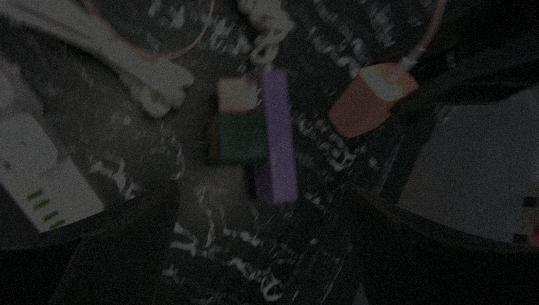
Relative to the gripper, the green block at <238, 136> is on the left.
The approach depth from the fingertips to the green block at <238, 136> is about 117 mm.
